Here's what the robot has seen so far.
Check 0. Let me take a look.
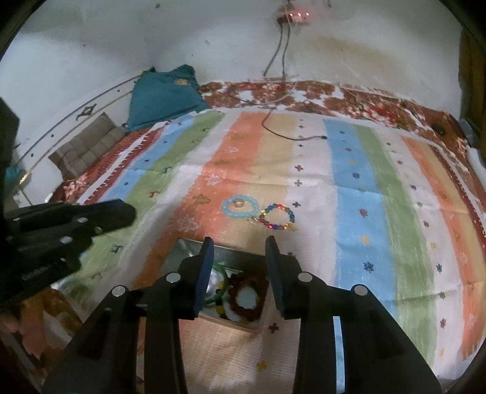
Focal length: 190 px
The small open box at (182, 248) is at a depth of 25.7 cm.
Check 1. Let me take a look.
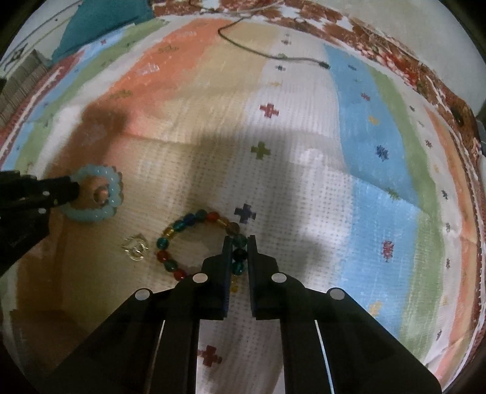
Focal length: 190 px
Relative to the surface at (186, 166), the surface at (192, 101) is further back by 2.6 cm.
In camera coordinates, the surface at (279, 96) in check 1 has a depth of 18.7 cm.
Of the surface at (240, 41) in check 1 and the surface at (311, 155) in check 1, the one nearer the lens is the surface at (311, 155) in check 1.
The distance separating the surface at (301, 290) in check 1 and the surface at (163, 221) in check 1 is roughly 10.7 cm.
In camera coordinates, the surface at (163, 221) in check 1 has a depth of 13.1 cm.
